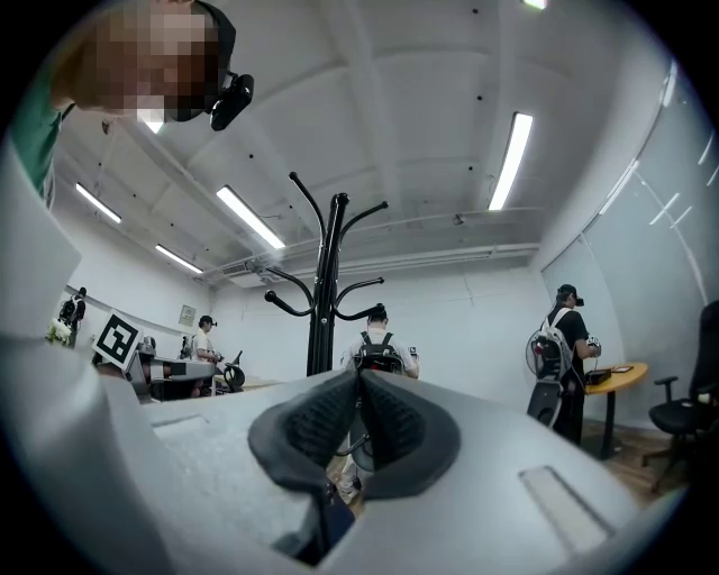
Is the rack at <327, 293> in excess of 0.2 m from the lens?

Yes.

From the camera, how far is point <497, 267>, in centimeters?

Approximately 271.0 cm.

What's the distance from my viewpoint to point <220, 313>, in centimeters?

It's roughly 429.2 cm from the lens.

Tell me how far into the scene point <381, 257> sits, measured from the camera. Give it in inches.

I'd say 111.7 in.

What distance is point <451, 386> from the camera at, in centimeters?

Roughly 219.9 cm from the viewpoint.

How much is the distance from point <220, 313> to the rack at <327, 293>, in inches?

Roughly 228.6 in.

